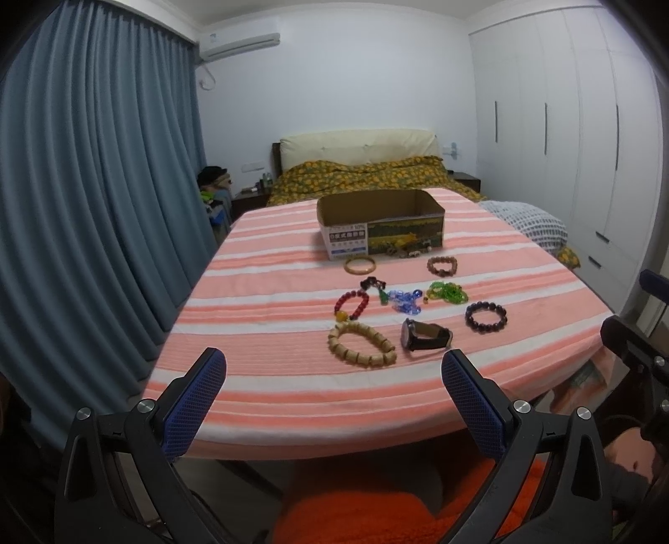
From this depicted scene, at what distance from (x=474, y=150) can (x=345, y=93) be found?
170.6cm

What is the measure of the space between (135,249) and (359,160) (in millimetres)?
2141

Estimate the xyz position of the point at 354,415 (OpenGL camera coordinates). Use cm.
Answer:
(2.5, -16.0, -26.9)

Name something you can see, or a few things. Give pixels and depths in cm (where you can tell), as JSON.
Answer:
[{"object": "dark-strapped wristwatch", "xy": [425, 335]}, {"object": "pale wooden bead bracelet", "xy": [362, 344]}, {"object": "bench", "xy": [268, 301], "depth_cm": 47.2}, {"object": "open cardboard box", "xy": [379, 222], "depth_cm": 53.7}]

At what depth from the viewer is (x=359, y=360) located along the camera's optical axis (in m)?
0.33

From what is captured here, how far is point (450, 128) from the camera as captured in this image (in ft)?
7.98

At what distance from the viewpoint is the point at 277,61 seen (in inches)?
75.94

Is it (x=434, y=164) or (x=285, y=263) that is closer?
(x=285, y=263)

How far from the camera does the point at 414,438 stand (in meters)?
0.26

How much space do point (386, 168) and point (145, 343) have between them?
2.51 meters

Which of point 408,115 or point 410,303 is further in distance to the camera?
point 408,115

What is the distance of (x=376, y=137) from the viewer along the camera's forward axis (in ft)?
7.70

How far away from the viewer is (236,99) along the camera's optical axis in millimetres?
2124

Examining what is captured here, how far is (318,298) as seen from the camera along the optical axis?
467 mm

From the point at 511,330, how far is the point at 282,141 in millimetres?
2624

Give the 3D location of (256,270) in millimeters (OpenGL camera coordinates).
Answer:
(-174, 17, -574)

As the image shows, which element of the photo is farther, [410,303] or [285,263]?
[285,263]

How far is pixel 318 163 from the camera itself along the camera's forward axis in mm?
2257
